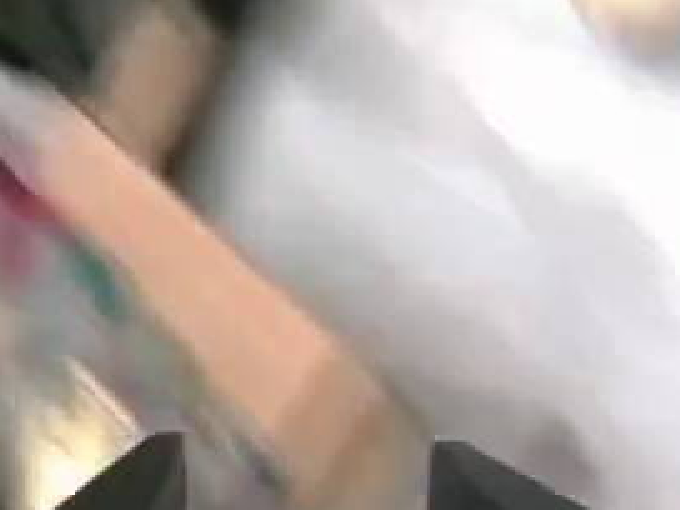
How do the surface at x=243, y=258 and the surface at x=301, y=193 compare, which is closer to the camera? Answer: the surface at x=243, y=258
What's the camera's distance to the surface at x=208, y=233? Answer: 43.2 cm
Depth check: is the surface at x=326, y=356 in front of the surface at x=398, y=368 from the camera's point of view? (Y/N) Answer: Y
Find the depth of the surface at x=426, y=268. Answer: 52.0 cm
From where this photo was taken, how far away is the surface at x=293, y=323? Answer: 37.2 cm
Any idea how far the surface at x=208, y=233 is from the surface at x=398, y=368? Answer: 15.8 cm
